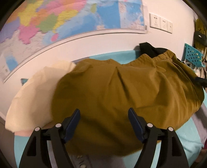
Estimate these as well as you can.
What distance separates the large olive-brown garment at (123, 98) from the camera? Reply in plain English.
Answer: The depth is 162 millimeters.
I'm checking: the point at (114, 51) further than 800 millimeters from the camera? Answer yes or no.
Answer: No.
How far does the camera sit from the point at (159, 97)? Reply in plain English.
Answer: Looks like 146 millimeters.
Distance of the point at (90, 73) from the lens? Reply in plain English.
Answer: Looks like 197 millimeters.
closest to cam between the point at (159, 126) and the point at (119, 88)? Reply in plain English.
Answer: The point at (159, 126), by the look of it.
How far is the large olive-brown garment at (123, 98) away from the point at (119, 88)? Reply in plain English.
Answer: Estimated: 27 millimeters.
